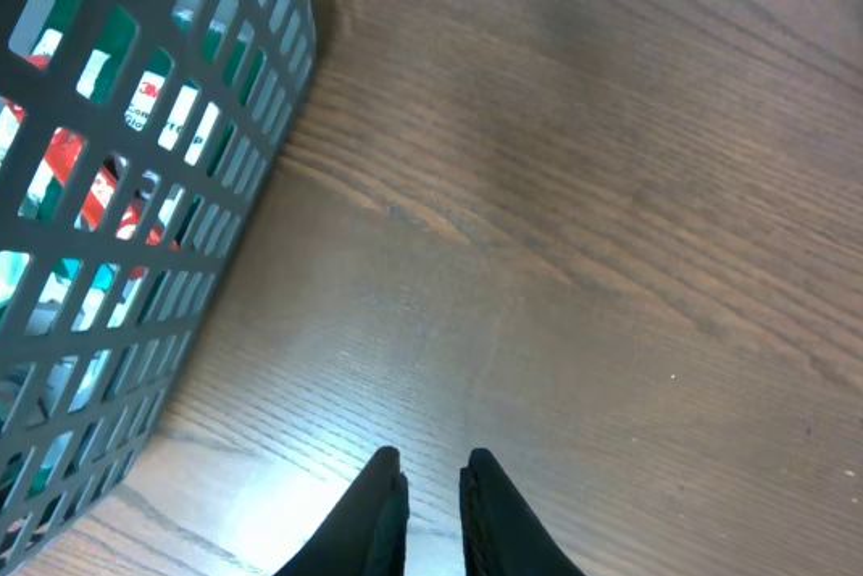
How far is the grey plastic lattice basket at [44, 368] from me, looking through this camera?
17.4 cm.
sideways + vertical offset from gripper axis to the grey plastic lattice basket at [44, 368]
12.8 cm left; 2.8 cm down.
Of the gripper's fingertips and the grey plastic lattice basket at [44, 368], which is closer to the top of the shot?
The grey plastic lattice basket at [44, 368].
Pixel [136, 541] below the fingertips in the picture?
Yes.
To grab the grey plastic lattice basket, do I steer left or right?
Left.
